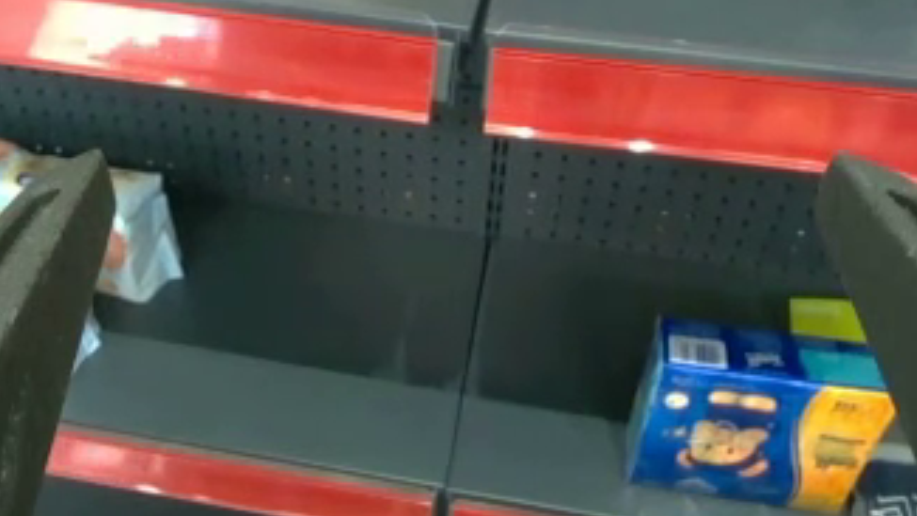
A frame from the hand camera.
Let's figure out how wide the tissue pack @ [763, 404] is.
~6.3 in

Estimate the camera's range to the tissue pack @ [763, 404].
~24.0 in

